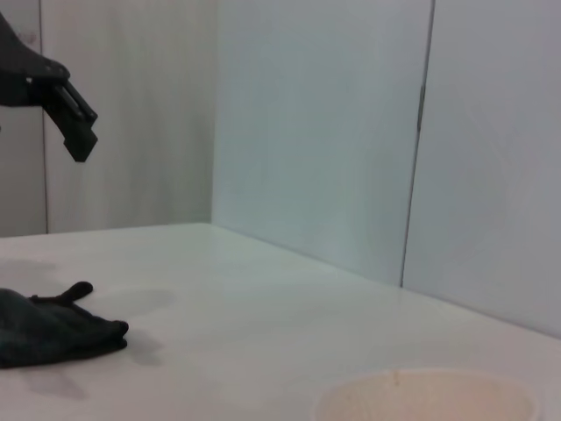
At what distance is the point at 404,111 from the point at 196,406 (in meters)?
0.370

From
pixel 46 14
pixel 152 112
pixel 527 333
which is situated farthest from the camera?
pixel 46 14

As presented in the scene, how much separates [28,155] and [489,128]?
1.490 meters

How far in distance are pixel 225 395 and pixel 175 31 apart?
1009 mm

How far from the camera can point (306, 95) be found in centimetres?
66.3

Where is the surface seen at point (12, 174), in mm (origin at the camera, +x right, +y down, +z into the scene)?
(-820, -111, 1607)

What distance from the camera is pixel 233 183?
0.788 metres

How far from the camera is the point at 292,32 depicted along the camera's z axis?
0.675 m

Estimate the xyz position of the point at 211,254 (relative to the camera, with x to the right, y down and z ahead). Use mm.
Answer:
(-92, 53, 654)

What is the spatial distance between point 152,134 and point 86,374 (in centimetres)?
98.8

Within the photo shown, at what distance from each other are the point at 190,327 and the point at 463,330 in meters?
0.234

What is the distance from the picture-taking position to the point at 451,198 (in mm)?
525

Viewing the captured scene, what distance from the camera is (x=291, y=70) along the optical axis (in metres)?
0.680

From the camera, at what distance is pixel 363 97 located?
0.597 m

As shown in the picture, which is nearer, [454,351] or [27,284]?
[454,351]

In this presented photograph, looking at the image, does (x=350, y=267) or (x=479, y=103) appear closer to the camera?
(x=479, y=103)

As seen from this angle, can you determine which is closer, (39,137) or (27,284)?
(27,284)

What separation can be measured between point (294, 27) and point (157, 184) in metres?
0.702

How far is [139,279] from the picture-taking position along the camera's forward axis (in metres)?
0.543

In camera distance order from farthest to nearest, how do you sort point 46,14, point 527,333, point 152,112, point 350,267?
point 46,14
point 152,112
point 350,267
point 527,333

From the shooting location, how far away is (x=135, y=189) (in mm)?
1344

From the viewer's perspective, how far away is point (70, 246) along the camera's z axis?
2.123 ft

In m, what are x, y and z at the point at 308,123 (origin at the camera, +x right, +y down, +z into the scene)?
(0.028, -0.111, 0.662)
